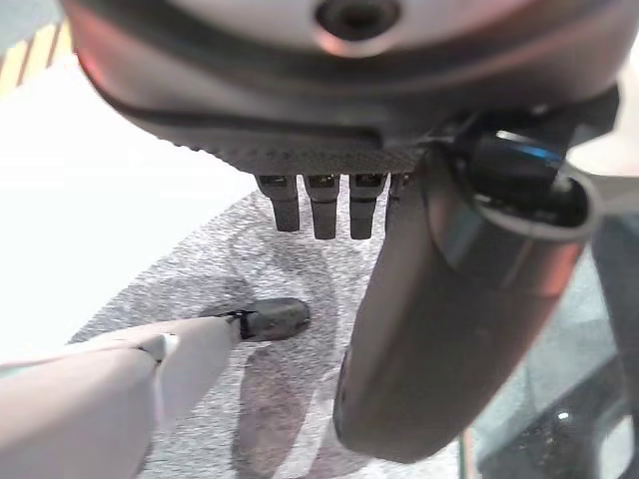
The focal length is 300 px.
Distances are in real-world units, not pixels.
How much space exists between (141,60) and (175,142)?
2.0cm

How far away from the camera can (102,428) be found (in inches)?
6.16

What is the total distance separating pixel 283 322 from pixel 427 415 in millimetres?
431

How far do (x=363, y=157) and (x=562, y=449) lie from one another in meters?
0.652

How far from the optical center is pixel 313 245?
54.0 centimetres

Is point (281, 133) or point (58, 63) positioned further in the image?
point (58, 63)

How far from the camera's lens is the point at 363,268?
54.1 cm

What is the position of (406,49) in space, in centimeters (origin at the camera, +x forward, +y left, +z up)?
(4.7, -1.1, 3.1)

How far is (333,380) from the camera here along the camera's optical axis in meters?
0.517

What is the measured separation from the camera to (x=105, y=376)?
17.1cm

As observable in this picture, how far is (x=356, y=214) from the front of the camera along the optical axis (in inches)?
7.06

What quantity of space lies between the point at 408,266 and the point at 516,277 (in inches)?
0.79

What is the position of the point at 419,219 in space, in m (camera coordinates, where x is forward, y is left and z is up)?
(0.064, -0.018, 0.007)

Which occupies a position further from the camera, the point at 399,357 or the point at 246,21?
the point at 399,357

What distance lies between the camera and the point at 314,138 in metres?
0.064

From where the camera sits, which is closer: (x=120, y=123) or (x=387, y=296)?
(x=387, y=296)

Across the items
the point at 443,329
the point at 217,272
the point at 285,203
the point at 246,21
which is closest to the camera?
the point at 246,21

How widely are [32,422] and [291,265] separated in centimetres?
41.4

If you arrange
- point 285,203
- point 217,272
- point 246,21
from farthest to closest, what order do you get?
point 217,272
point 285,203
point 246,21

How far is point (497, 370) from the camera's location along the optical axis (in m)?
0.071

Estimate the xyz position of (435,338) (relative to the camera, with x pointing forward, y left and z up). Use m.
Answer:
(0.068, -0.022, -0.019)

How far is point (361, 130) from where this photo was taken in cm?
6.0

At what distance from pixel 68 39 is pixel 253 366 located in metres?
0.673
